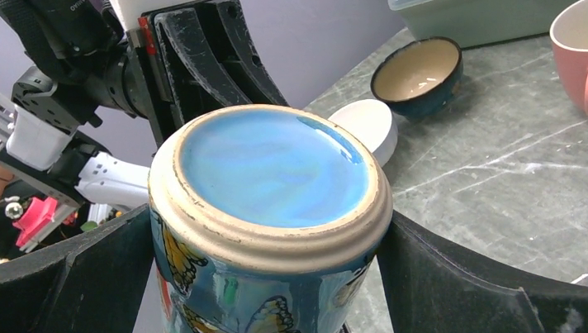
nearest to cam (the spot at pixel x=466, y=26|the spot at pixel x=64, y=11) ... spot at pixel x=64, y=11
the spot at pixel x=455, y=99 distance from viewpoint (cm) ... 51.2
distance from camera to the spot at pixel x=372, y=278 (cm) ... 42.0
further back: the spot at pixel x=249, y=297 or the spot at pixel x=555, y=156 ... spot at pixel x=555, y=156
depth at the spot at pixel x=357, y=328 (cm) ... 39.4
Euclidean the spot at pixel x=357, y=328–the spot at pixel x=372, y=278 (cm) ... 5.8
